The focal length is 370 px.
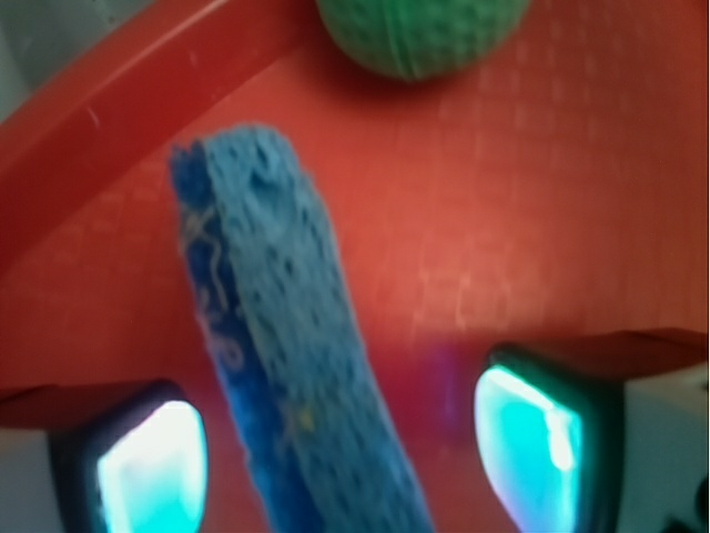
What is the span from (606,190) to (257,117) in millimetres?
75

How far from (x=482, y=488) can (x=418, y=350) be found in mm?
28

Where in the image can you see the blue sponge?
[282, 356]

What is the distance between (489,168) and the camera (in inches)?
2.91

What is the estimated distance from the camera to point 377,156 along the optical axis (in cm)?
7.5

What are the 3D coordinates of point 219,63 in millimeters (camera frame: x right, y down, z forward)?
(-24, -43, 73)

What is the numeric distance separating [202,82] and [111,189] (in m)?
0.030

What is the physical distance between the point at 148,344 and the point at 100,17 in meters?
0.161

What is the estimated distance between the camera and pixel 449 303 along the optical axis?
7.1 cm

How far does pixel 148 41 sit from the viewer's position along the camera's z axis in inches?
2.53

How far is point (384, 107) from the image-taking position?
0.251ft

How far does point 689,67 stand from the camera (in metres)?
0.076

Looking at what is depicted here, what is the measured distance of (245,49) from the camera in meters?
0.074

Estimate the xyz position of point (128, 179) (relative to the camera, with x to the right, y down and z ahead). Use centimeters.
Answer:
(-4.5, -2.0, 7.7)

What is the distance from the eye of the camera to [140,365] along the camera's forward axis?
72 mm
